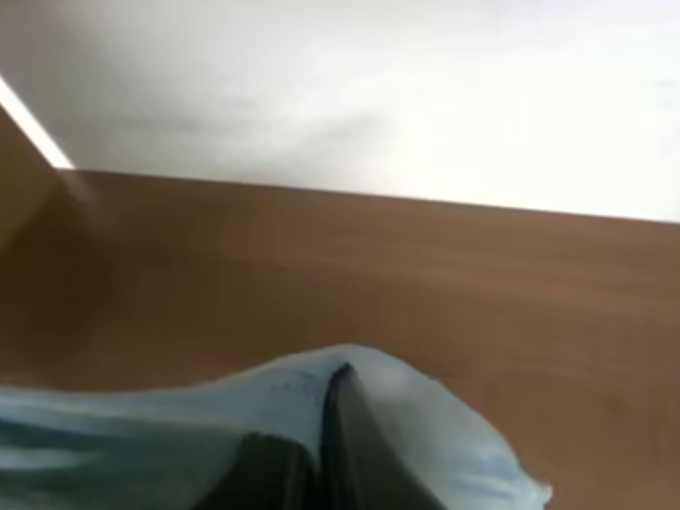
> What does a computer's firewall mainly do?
Filters network traffic
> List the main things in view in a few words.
pale blue cloth-like item, brown surface, white area
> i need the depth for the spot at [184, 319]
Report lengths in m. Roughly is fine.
0.79 m
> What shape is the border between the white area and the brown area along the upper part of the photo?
It is a nearly straight line that slopes slightly down to the right.
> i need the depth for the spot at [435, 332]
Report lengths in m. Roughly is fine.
0.68 m
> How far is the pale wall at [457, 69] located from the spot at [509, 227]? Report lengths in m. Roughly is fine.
0.24 m
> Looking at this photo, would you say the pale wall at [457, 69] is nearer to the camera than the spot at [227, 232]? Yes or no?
yes
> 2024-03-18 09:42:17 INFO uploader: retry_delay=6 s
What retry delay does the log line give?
The retry delay is 6 s.
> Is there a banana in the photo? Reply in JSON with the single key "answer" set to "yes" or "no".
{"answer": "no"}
